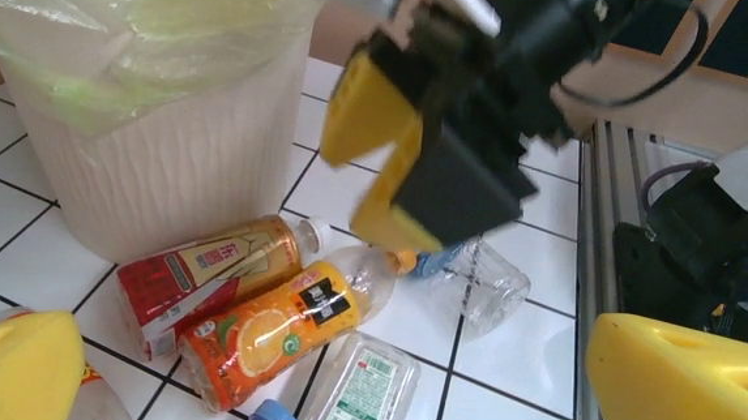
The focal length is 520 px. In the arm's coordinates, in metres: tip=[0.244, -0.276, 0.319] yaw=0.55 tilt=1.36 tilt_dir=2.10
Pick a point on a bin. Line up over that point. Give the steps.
Bin: pixel (149, 30)
Spot straight below the gripper: below the picture
Error right in the picture ≈ -0.098 m
Error up in the picture ≈ 0.213 m
Picture right, in the arm's axes = (cos(yaw), sin(yaw)) = (cos(0.55), sin(0.55)) = (0.853, 0.523)
Picture up, in the arm's axes = (-sin(yaw), cos(yaw)) = (-0.523, 0.853)
Move = error right × picture right + error up × picture up = -0.098 × (0.853, 0.523) + 0.213 × (-0.523, 0.853) = (-0.195, 0.130) m
New position = tip + move = (0.244, -0.276) + (-0.195, 0.130) = (0.049, -0.146) m
Length of the move = √((-0.195)² + 0.130²) = 0.234 m
Lined up already (within 0.02 m)? 0.234 ≥ 0.02, so no
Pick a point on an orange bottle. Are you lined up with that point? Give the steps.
Orange bottle: pixel (280, 335)
Spot straight below the gripper: below the picture
Error right in the picture ≈ -0.011 m
Error up in the picture ≈ 0.154 m
Picture right, in the arm's axes = (cos(yaw), sin(yaw)) = (cos(0.55), sin(0.55)) = (0.853, 0.523)
Picture up, in the arm's axes = (-sin(yaw), cos(yaw)) = (-0.523, 0.853)
Move = error right × picture right + error up × picture up = -0.011 × (0.853, 0.523) + 0.154 × (-0.523, 0.853) = (-0.090, 0.126) m
New position = tip + move = (0.244, -0.276) + (-0.090, 0.126) = (0.154, -0.150) m
Length of the move = √((-0.090)² + 0.126²) = 0.155 m
Lined up (within 0.02 m)? 0.155 ≥ 0.02, so no
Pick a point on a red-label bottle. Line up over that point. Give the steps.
Red-label bottle: pixel (206, 271)
Spot straight below the gripper: below the picture
Error right in the picture ≈ -0.071 m
Error up in the picture ≈ 0.195 m
Picture right, in the arm's axes = (cos(yaw), sin(yaw)) = (cos(0.55), sin(0.55)) = (0.853, 0.523)
Picture up, in the arm's axes = (-sin(yaw), cos(yaw)) = (-0.523, 0.853)
Move = error right × picture right + error up × picture up = -0.071 × (0.853, 0.523) + 0.195 × (-0.523, 0.853) = (-0.163, 0.129) m
New position = tip + move = (0.244, -0.276) + (-0.163, 0.129) = (0.081, -0.147) m
Length of the move = √((-0.163)² + 0.129²) = 0.208 m
Lined up already (within 0.02 m)? 0.208 ≥ 0.02, so no
